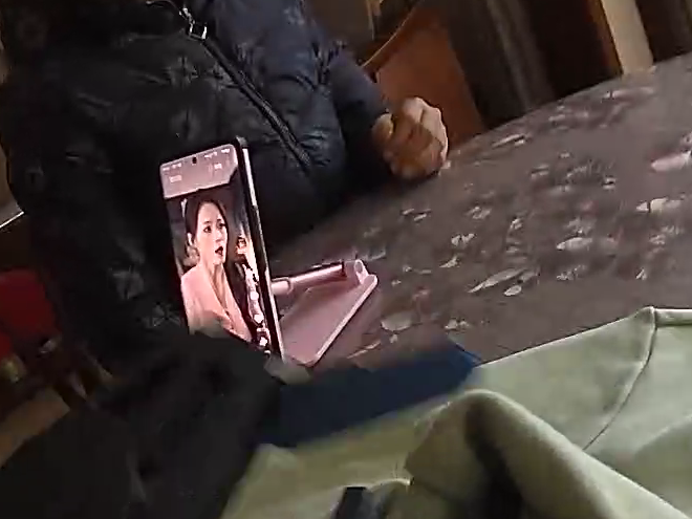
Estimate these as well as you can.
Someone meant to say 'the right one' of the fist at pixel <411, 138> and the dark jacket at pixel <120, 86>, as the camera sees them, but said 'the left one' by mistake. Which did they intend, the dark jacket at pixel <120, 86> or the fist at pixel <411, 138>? the fist
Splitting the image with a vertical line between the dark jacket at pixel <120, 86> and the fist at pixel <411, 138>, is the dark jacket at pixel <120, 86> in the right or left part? left
